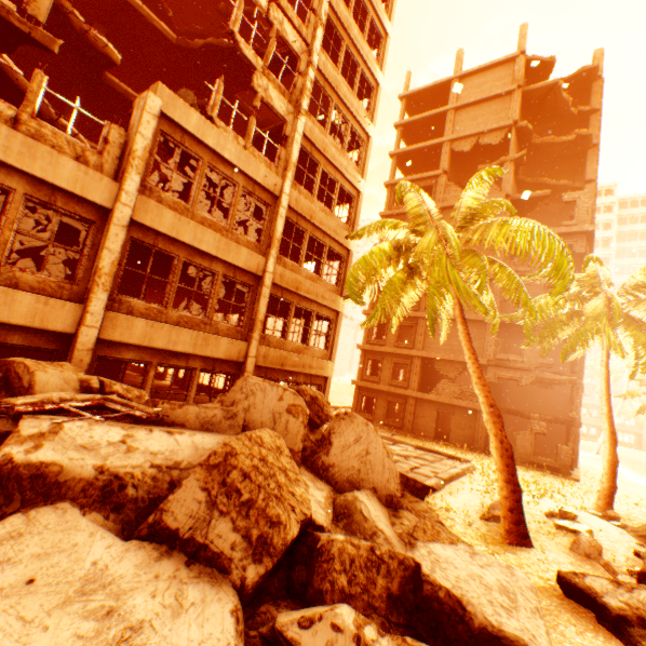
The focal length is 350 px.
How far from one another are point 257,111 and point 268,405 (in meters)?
21.4

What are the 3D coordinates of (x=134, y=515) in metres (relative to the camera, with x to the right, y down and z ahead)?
(-2.25, 2.29, 4.12)

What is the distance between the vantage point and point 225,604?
315cm

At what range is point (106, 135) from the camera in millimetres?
7988

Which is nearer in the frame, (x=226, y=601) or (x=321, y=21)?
(x=226, y=601)

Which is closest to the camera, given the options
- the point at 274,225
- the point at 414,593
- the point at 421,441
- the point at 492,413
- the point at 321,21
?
the point at 414,593

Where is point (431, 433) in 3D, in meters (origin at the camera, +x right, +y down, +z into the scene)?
(7.90, 8.07, 25.55)

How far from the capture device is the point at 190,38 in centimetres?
1704

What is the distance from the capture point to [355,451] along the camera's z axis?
7.41 m

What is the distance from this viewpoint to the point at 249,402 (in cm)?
602

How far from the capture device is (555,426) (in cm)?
2952

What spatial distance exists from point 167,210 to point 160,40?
1031 centimetres

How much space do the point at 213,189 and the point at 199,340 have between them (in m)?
6.36

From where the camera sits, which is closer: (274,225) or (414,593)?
(414,593)

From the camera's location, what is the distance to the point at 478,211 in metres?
13.5

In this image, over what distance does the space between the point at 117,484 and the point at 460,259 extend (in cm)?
1076

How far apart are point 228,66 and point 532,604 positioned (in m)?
18.8

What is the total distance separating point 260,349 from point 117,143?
7.15 meters

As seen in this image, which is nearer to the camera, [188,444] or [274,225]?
[188,444]

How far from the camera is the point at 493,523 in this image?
942cm

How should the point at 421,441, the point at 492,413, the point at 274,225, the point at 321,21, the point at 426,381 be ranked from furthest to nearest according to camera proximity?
the point at 426,381, the point at 421,441, the point at 321,21, the point at 274,225, the point at 492,413

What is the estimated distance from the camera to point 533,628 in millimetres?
4170

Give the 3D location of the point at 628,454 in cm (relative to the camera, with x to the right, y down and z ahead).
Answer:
(4083, 1754, 4735)
